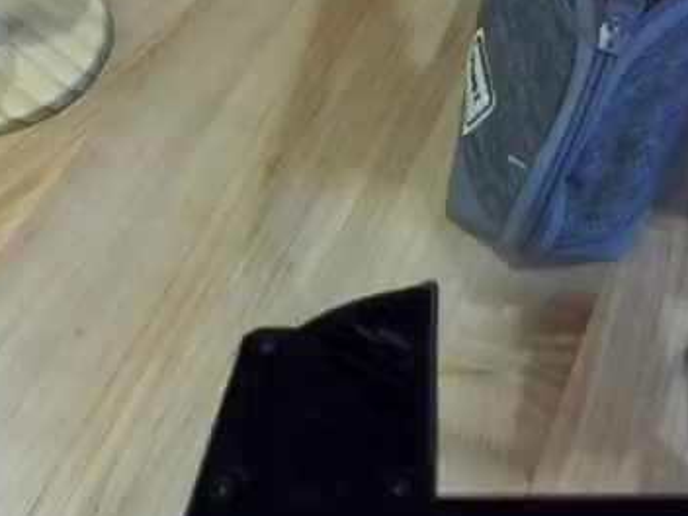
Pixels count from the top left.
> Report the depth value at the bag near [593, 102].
Approximately 0.218 m.
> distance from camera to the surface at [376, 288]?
It's roughly 0.282 m from the lens.
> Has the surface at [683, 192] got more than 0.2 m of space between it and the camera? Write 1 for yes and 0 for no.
1
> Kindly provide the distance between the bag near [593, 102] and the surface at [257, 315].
That's roughly 0.148 m.
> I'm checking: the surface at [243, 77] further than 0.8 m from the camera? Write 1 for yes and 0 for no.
0
